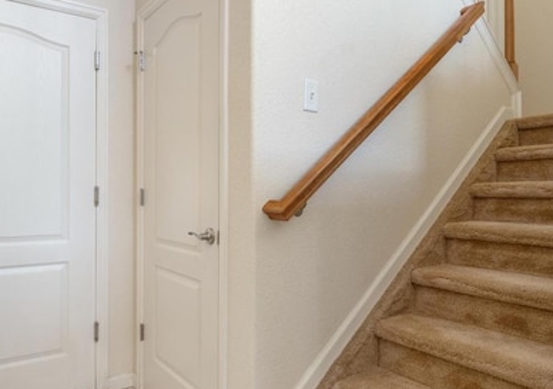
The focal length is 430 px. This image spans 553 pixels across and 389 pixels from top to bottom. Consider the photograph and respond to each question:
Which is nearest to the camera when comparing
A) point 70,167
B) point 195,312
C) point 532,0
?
point 195,312

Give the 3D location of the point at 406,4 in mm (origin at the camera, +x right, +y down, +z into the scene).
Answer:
(582, -867, 2146)

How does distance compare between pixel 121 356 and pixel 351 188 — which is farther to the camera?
pixel 121 356

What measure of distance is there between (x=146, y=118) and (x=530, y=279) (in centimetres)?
185

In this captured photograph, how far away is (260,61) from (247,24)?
5.5 inches

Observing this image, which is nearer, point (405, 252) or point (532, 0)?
point (405, 252)

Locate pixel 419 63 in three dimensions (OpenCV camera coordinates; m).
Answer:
(0.61, -0.57, 2.03)

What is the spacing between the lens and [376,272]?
75.0 inches

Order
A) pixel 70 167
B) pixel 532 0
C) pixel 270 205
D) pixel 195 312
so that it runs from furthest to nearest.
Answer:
pixel 532 0 > pixel 70 167 > pixel 195 312 > pixel 270 205

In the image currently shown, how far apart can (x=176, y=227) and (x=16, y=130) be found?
36.0 inches

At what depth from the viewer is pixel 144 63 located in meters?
2.25

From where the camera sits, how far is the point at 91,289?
85.5 inches

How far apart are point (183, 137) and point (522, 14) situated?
3159 millimetres

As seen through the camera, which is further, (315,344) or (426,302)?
(426,302)

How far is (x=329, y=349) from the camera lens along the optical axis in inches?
66.3

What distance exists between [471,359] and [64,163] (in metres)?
1.95

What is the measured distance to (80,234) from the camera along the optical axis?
215 centimetres

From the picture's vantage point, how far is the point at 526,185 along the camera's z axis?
7.15 feet

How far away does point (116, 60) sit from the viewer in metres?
2.30

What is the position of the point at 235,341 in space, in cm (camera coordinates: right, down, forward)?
(-15, 53, 154)

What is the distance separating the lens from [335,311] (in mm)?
1728

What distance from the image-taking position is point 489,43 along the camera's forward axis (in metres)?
2.75

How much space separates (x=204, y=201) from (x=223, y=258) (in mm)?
271
